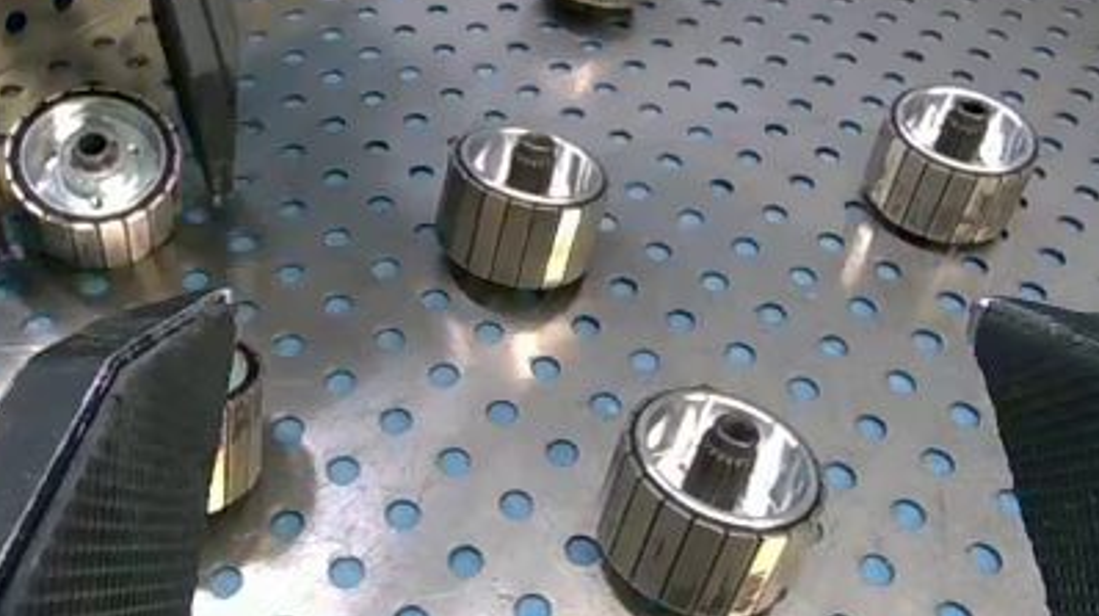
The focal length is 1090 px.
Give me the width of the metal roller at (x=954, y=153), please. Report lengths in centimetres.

About 3.5 cm.

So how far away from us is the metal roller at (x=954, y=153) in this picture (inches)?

About 10.2 in.

